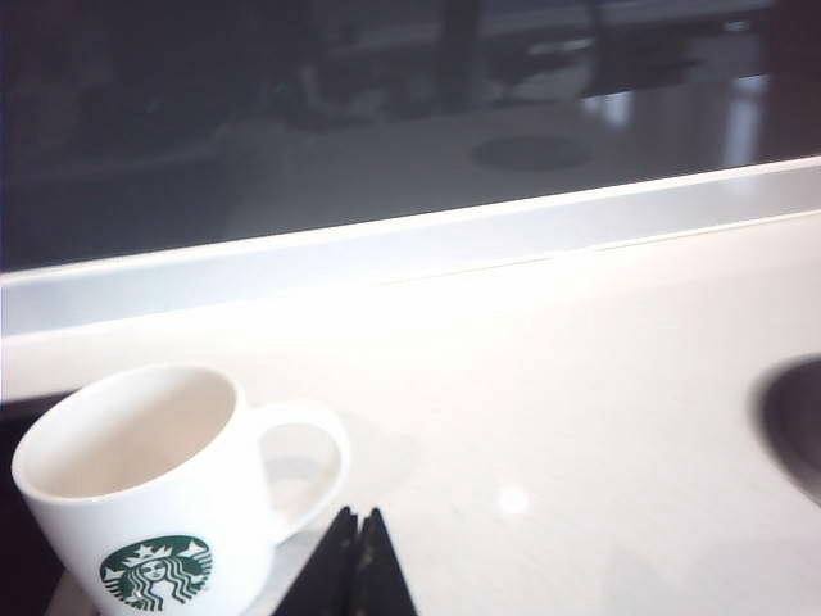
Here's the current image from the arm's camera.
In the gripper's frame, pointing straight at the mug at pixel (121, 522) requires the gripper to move down.
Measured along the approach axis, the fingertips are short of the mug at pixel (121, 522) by 0.076 meters.
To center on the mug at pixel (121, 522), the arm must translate left.
